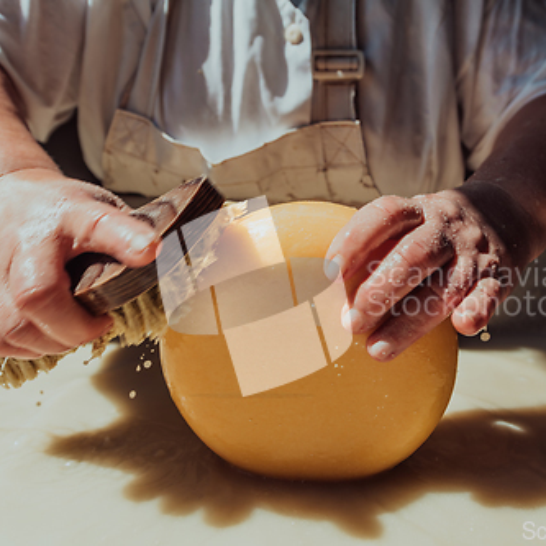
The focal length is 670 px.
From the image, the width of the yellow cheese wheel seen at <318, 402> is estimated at 179 mm.
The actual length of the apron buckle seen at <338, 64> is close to 42 mm.
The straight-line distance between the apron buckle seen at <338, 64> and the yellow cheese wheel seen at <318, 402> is 309 mm.
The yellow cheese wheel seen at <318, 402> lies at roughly 405 mm from the camera.
